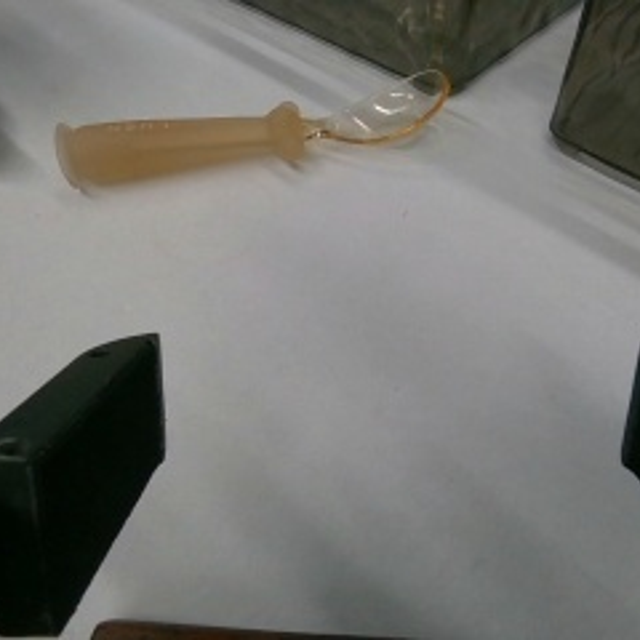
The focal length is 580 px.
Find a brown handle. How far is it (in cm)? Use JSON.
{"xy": [113, 153], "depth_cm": 18.7}
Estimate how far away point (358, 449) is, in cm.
13.6
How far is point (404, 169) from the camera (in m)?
0.191
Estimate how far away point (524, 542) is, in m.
0.121
